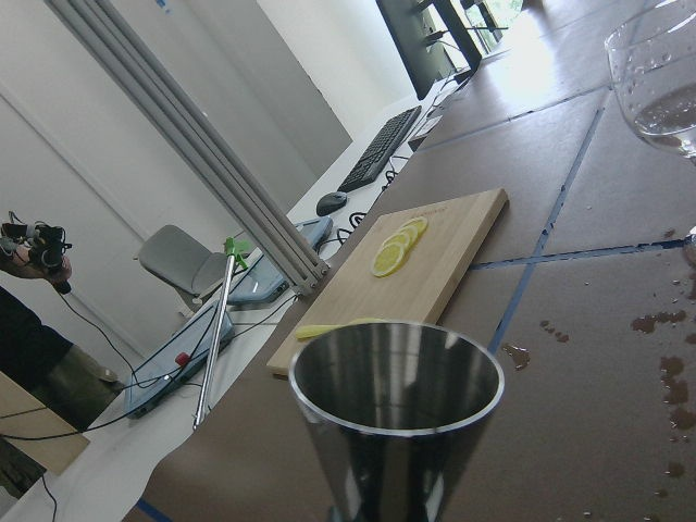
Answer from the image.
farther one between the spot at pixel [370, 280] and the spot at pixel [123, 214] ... the spot at pixel [123, 214]
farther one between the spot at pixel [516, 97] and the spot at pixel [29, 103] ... the spot at pixel [29, 103]
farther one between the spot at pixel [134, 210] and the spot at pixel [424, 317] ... the spot at pixel [134, 210]
